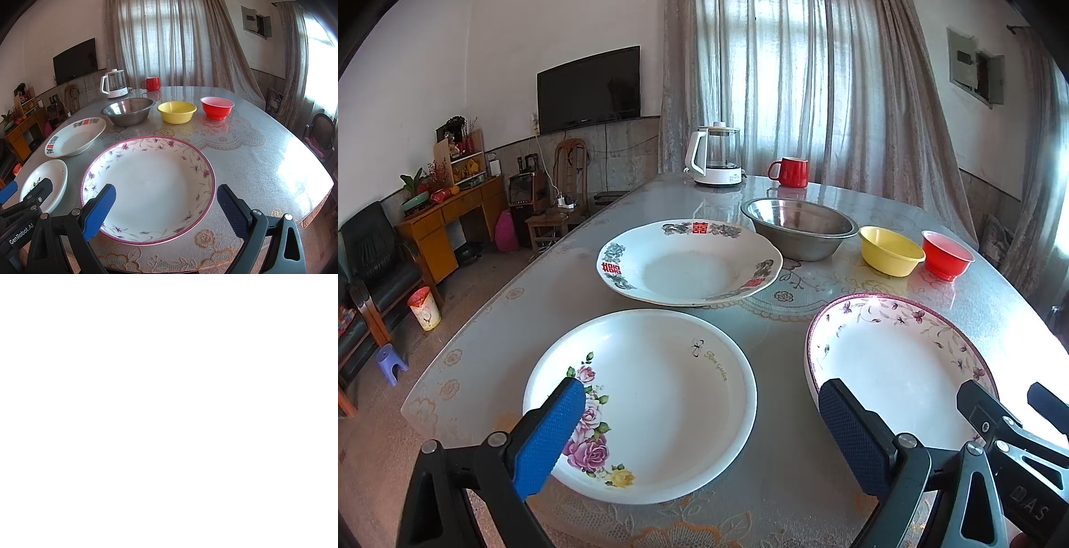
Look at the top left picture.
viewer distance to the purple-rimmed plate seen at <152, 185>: 8 in
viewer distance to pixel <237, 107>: 19 in
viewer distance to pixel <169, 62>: 62 in
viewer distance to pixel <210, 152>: 10 in
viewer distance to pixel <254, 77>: 68 in
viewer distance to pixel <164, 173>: 8 in
